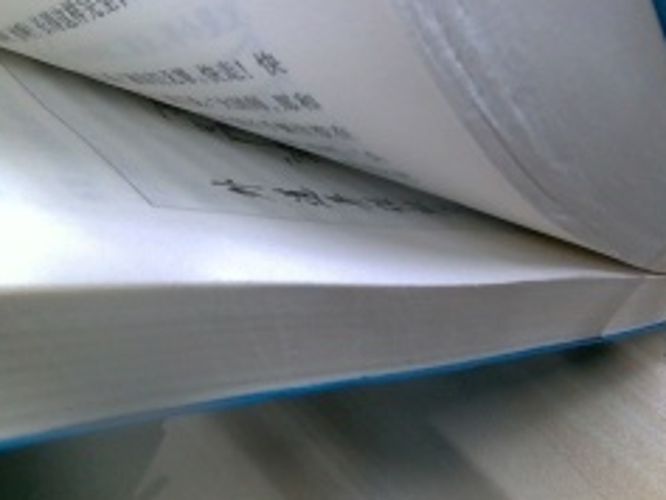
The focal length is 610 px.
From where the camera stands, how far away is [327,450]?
0.131 m

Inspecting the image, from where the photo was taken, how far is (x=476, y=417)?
0.462 feet

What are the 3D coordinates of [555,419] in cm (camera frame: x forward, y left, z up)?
(14.3, -5.3, -4.0)

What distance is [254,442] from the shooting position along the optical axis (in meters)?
0.130

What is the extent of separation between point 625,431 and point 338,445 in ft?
0.231

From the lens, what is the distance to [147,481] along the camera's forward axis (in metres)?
0.122

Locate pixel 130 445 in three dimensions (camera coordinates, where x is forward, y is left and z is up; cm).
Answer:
(12.5, 4.0, -3.8)

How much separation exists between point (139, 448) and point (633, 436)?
0.112 m

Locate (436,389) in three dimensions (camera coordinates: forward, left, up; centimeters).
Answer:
(14.4, -2.5, -3.3)

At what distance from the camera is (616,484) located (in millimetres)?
136

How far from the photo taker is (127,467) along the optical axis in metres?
0.123

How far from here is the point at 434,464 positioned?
13.2 centimetres

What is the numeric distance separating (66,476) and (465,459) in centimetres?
7.9

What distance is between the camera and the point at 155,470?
12.3 cm

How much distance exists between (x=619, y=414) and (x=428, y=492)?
0.179 ft

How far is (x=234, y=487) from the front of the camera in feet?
0.405
